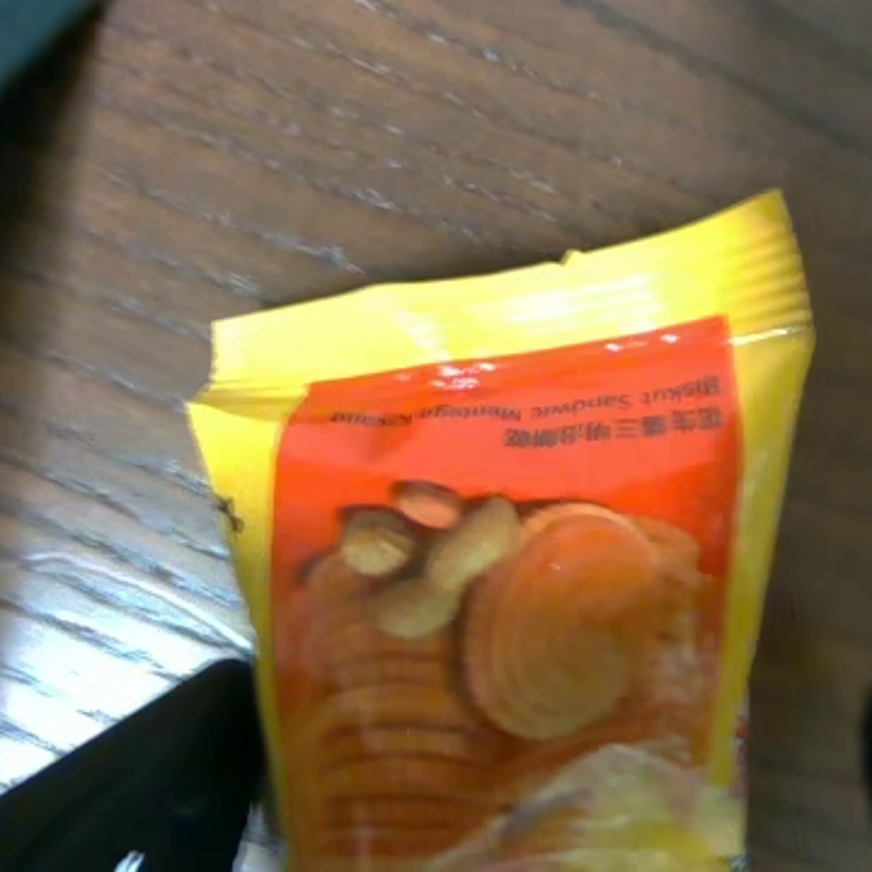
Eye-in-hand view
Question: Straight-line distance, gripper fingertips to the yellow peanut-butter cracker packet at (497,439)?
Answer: roughly 1.6 inches

